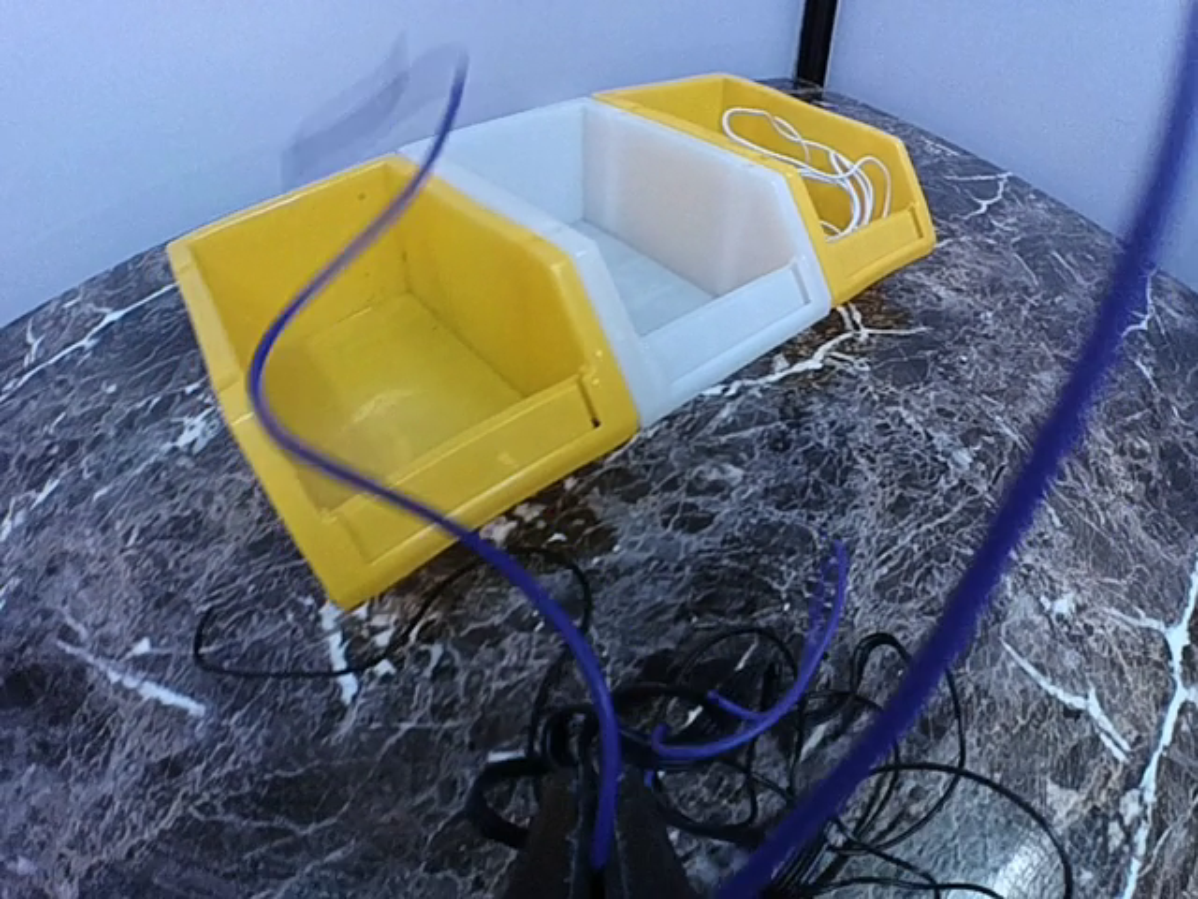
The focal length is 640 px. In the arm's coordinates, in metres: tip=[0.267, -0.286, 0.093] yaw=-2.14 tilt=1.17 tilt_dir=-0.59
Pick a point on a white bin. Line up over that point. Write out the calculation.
White bin: pixel (684, 235)
Going straight down, the gripper lands at: (589, 856)
Error right in the picture ≈ 0.052 m
Error up in the picture ≈ 0.274 m
Picture right, in the arm's axes = (cos(yaw), sin(yaw)) = (cos(-2.14), sin(-2.14)) = (-0.539, -0.842)
Picture up, in the arm's axes = (-sin(yaw), cos(yaw)) = (0.842, -0.539)
Move = error right * picture right + error up * picture up = 0.052 * (-0.539, -0.842) + 0.274 * (0.842, -0.539) = (0.203, -0.191) m
Target = tip + move = (0.267, -0.286) + (0.203, -0.191) = (0.470, -0.477) m
Distance to move = sqrt(0.203^2 + (-0.191)^2) = 0.279 m
Already lined up (within 0.02 m)? 0.279 >= 0.02, so no
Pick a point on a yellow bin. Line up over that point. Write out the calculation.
Yellow bin: pixel (693, 103)
Going straight down, the gripper lands at: (589, 856)
Error right in the picture ≈ 0.072 m
Error up in the picture ≈ 0.393 m
Picture right, in the arm's axes = (cos(yaw), sin(yaw)) = (cos(-2.14), sin(-2.14)) = (-0.539, -0.842)
Picture up, in the arm's axes = (-sin(yaw), cos(yaw)) = (0.842, -0.539)
Move = error right * picture right + error up * picture up = 0.072 * (-0.539, -0.842) + 0.393 * (0.842, -0.539) = (0.292, -0.272) m
Target = tip + move = (0.267, -0.286) + (0.292, -0.272) = (0.559, -0.558) m
Distance to move = sqrt(0.292^2 + (-0.272)^2) = 0.399 m
Already lined up (within 0.02 m)? 0.399 >= 0.02, so no
